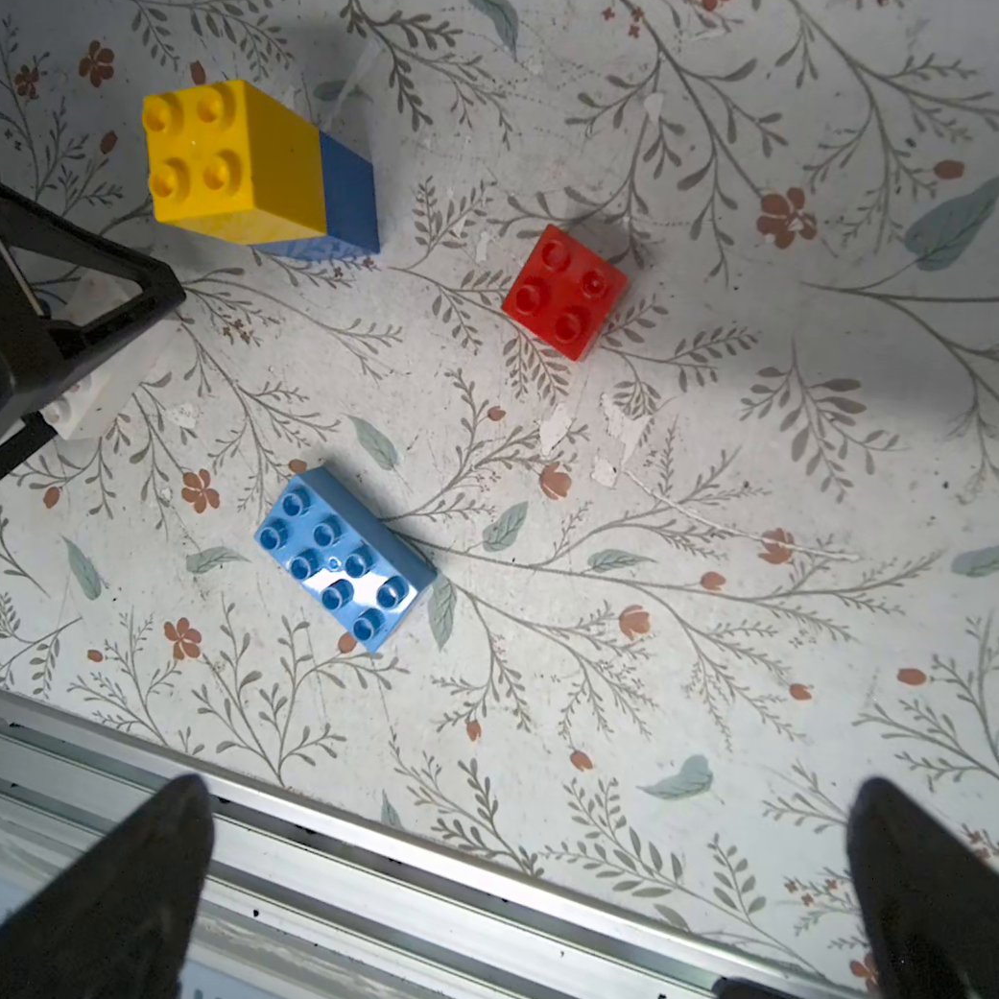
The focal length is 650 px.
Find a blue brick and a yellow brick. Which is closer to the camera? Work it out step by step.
Blue brick: pixel (324, 537), depth ~ 24.0 cm
Yellow brick: pixel (234, 154), depth ~ 17.3 cm
Comparison: 17.3 < 24.0
Answer: yellow brick
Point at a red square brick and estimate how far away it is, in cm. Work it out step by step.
Location: (567, 290)
Endpoints: (524, 266), (604, 322)
Apparent size = sqrt((604 - 524)**2 + (322 - 266)**2) = 98 px
Physical size ~ 3.2 cm
Depth = focal length * physical size / apparent size = 650 * 3.2 / 98 = 21.2 cm
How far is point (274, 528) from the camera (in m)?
0.243
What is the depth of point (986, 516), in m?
0.212
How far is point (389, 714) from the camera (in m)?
0.267
